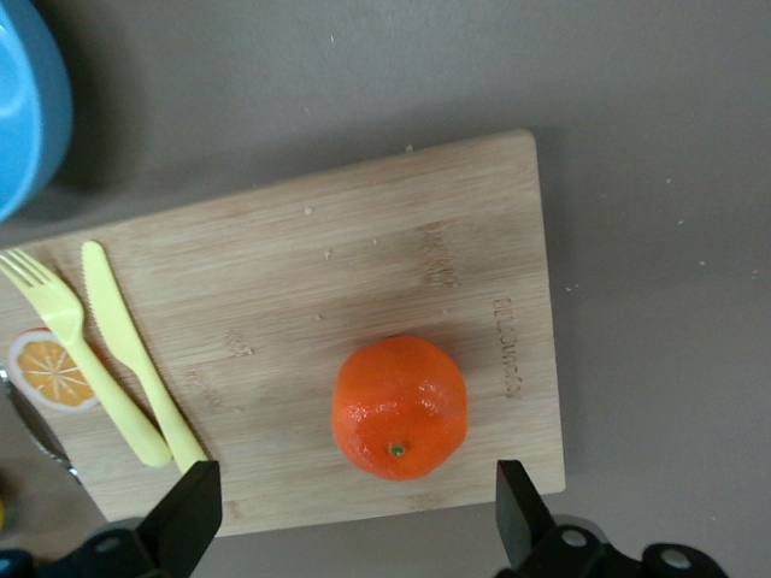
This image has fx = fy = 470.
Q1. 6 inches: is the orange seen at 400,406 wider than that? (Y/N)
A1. N

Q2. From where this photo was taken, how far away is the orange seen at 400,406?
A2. 220 millimetres

